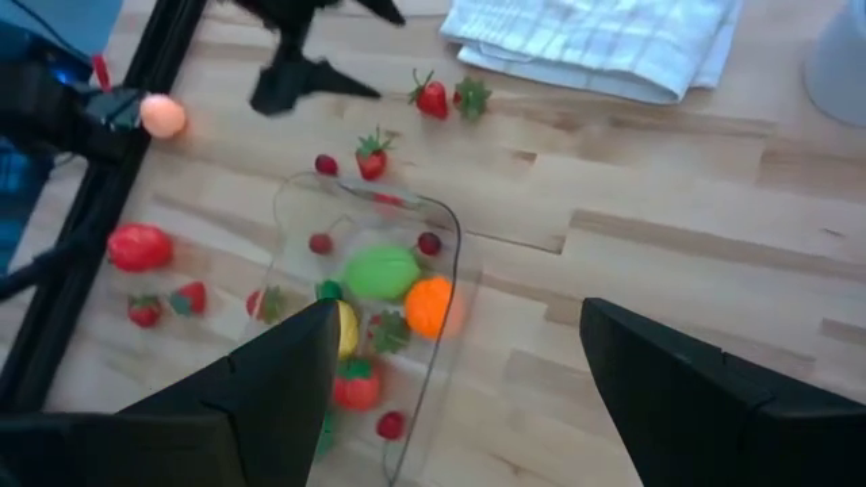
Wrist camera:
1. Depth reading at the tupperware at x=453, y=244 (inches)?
16.3in or so.
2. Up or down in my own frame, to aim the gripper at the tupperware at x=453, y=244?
It's down.
